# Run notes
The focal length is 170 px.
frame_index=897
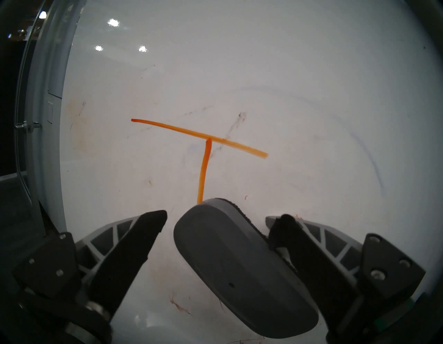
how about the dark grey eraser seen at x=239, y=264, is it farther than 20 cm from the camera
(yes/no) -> no
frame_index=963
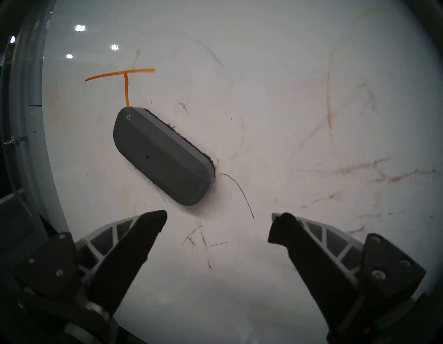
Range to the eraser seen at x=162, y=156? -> approximately 16.2 cm
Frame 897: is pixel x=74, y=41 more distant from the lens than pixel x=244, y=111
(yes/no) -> yes
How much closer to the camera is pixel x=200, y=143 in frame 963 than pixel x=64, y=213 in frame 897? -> 9.9 cm
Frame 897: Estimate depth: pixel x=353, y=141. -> approximately 8.5 cm
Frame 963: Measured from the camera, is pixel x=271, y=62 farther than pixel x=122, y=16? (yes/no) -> no
